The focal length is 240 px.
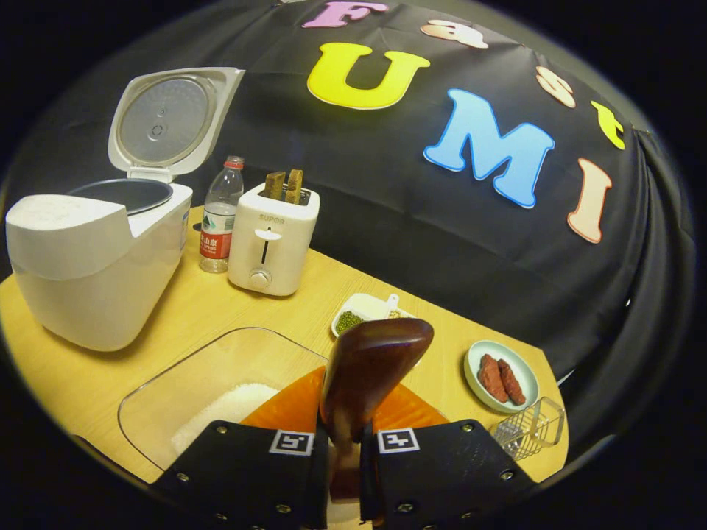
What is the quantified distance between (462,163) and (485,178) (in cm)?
7.3

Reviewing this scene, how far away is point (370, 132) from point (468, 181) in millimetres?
281

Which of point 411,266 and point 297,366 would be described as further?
point 411,266

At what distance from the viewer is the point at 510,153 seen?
464 millimetres

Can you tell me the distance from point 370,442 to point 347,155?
61.7cm

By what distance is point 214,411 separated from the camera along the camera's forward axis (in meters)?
0.159

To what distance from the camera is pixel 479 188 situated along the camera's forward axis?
51.6cm

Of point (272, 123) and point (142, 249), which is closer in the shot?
point (142, 249)

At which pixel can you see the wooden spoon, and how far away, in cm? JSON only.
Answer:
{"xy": [370, 368], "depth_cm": 6.2}

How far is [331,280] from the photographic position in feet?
1.550

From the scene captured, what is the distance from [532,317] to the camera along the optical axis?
1.873ft

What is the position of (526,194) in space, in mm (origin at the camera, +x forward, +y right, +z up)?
(491, 471, 218)

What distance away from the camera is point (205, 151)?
0.252 meters

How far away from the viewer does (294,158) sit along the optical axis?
563 millimetres

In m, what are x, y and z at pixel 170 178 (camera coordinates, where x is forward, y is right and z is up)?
(0.267, -0.286, 0.158)

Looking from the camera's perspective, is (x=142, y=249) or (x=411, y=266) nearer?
(x=142, y=249)

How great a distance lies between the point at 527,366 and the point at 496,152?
581 mm

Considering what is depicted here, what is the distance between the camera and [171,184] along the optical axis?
26.6cm
